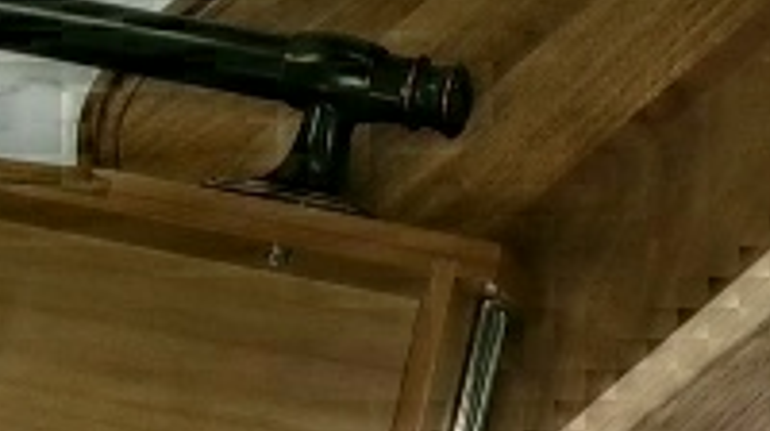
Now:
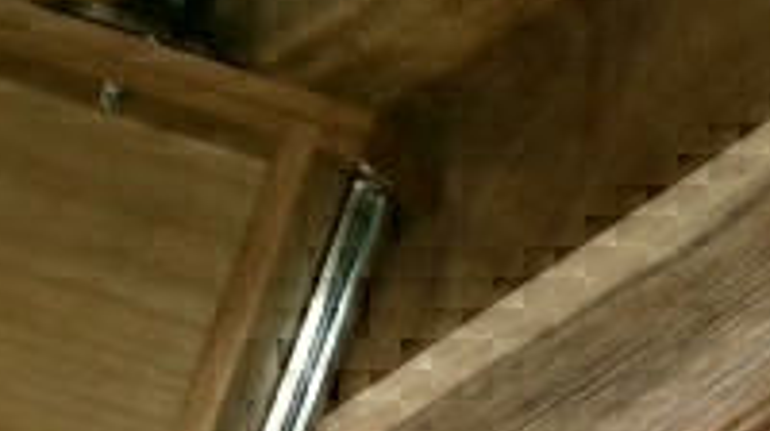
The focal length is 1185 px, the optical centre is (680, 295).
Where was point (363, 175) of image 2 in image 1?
[489, 295]
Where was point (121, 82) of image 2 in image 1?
[286, 244]
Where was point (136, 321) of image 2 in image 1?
out of view
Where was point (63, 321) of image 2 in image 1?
out of view
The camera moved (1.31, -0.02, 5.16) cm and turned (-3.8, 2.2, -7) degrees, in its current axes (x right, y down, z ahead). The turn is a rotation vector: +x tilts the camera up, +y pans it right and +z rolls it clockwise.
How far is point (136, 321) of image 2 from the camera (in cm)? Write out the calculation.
In image 1: out of view, so can't triangulate
Depth ≈ 36.3 cm
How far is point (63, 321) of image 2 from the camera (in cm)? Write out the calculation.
In image 1: out of view, so can't triangulate
Depth ≈ 36.2 cm
